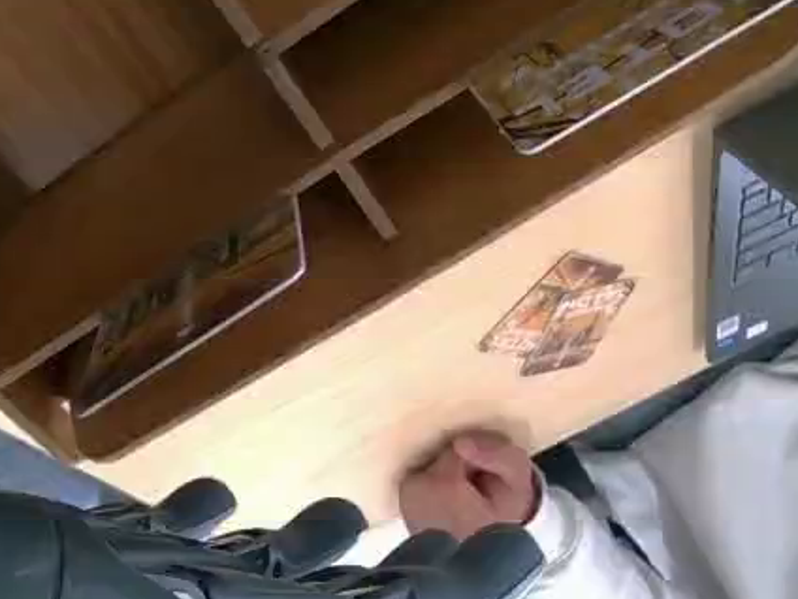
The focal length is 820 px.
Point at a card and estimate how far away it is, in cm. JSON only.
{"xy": [578, 272], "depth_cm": 46.5}
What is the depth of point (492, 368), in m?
0.526
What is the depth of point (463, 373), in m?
0.521
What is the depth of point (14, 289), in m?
0.215
